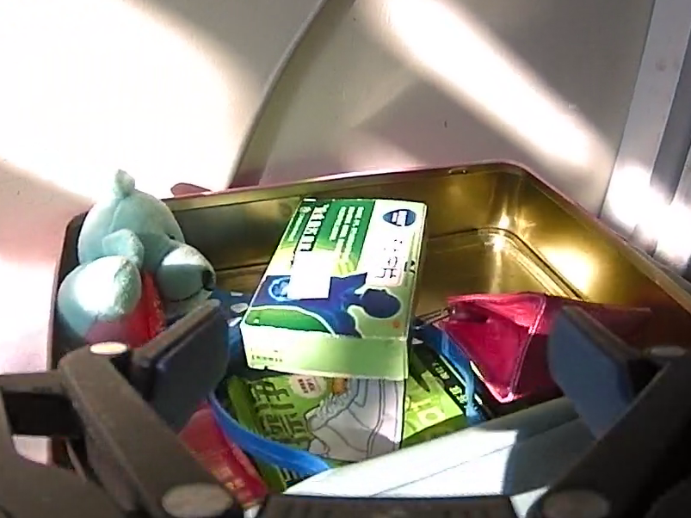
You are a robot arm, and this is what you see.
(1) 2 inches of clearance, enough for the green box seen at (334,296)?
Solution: No.
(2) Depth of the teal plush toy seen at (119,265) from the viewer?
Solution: 9.9 inches.
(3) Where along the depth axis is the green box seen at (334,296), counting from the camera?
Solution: 12.2 inches.
